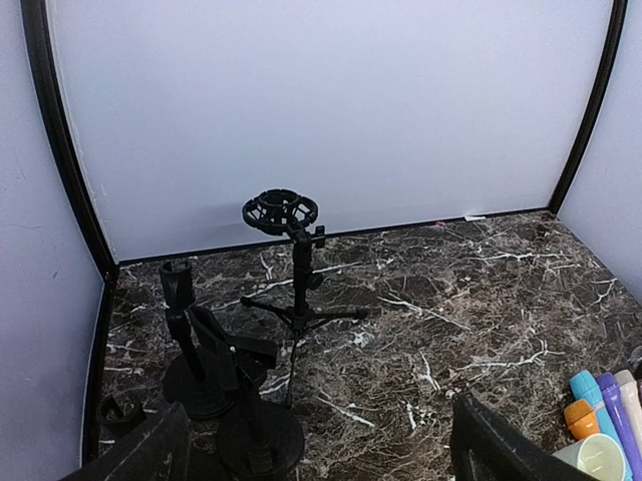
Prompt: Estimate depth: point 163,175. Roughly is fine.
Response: ~55 cm

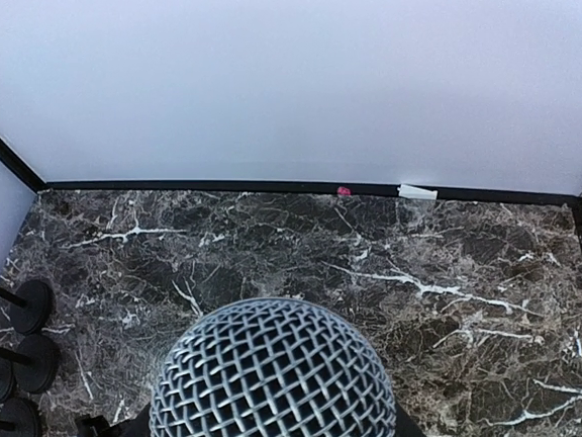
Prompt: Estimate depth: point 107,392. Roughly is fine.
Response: ~42 cm

